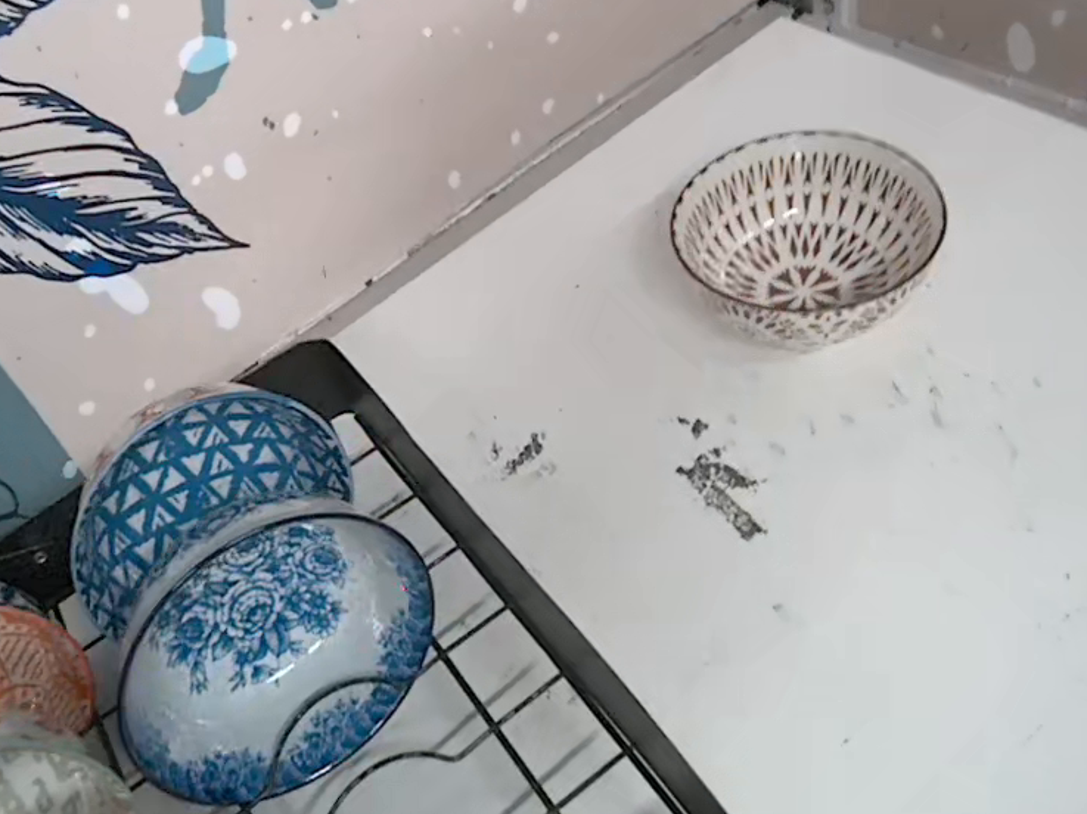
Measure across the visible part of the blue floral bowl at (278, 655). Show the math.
True size: about 9.4 cm
Edges: (205, 550), (345, 760)
Apparent size = sqrt((345 - 205)^2 + (760 - 550)^2) = 252 px
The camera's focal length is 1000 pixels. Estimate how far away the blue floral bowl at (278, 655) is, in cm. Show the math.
Depth = focal length * true size / apparent size = 1000 * 9.4 / 252 = 37.3 cm
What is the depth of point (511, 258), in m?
0.569
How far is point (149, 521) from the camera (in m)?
0.368
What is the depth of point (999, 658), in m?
0.360
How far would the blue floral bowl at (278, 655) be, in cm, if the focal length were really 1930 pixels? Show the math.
Depth = focal length * true size / apparent size = 1930 * 9.4 / 252 = 72.0 cm
